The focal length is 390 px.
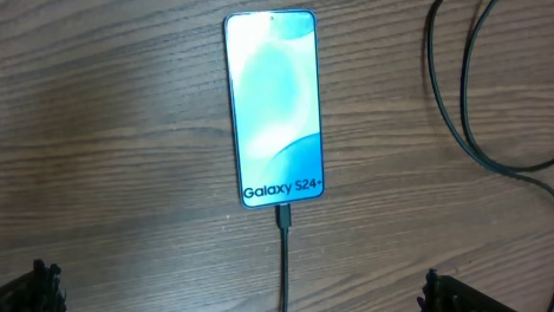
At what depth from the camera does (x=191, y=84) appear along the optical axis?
30.0cm

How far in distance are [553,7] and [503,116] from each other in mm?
116

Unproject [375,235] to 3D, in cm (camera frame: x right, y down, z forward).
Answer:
(9.3, 7.7, 37.8)

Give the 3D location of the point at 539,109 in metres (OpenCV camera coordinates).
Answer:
(0.268, -0.048, 0.415)

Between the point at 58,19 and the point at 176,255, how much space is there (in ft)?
0.67

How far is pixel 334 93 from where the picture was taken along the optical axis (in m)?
0.34

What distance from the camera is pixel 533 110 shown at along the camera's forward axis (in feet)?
1.35

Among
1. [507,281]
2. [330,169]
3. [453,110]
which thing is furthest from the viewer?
[507,281]

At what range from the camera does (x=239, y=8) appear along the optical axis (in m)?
0.30

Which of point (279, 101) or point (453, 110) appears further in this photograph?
point (453, 110)

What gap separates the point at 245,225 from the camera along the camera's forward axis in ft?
1.10

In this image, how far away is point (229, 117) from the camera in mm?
314

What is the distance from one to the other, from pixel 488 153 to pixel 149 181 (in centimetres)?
33.2

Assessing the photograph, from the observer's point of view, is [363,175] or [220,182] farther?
[363,175]

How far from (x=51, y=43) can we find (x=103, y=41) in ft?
0.12

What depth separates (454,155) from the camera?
391 millimetres

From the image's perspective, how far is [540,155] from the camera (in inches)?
16.77

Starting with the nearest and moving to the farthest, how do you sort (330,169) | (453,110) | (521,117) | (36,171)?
(36,171), (330,169), (453,110), (521,117)

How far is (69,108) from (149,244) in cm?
12.5

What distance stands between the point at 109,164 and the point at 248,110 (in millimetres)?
118

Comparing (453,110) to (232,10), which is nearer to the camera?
(232,10)

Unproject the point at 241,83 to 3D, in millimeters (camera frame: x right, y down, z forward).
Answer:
(-29, -58, 304)

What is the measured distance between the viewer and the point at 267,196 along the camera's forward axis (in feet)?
1.07
